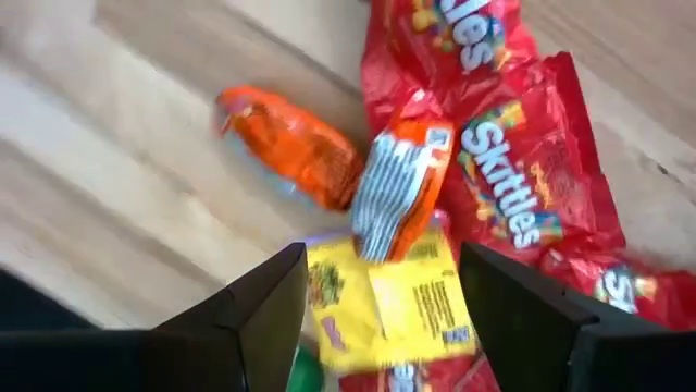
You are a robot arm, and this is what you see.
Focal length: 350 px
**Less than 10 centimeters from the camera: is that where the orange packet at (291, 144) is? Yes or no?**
no

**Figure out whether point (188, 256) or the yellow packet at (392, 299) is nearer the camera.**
the yellow packet at (392, 299)

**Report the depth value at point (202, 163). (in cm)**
17.5 centimeters

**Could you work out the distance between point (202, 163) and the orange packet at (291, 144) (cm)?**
5.8 centimeters

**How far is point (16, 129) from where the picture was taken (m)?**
0.188 meters

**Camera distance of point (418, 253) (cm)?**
15.9 centimeters

